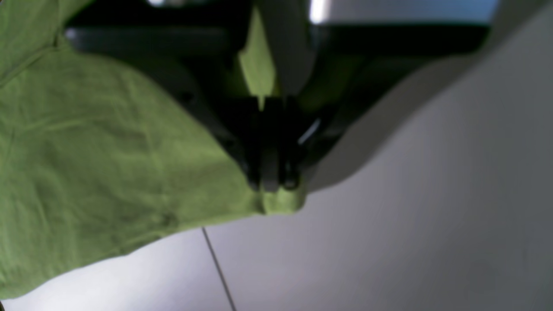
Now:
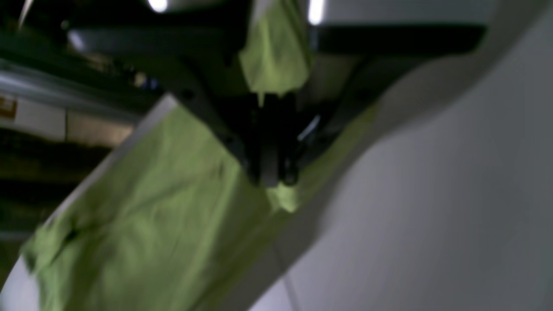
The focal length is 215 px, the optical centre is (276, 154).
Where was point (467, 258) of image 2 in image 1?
[362, 155]
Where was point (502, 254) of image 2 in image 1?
[397, 152]
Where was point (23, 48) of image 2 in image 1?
out of view
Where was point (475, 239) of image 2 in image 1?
[374, 138]
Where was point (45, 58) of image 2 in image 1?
out of view
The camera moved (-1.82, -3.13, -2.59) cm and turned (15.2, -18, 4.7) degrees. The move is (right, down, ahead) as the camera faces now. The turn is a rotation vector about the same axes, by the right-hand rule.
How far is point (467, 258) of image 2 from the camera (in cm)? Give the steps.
Match in image 1: (362, 155)
Lens distortion: too large to triangulate
Depth ≈ 12.8 cm
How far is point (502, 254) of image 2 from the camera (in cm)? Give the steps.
Match in image 1: (397, 152)
Lens distortion: too large to triangulate
Depth ≈ 12.0 cm
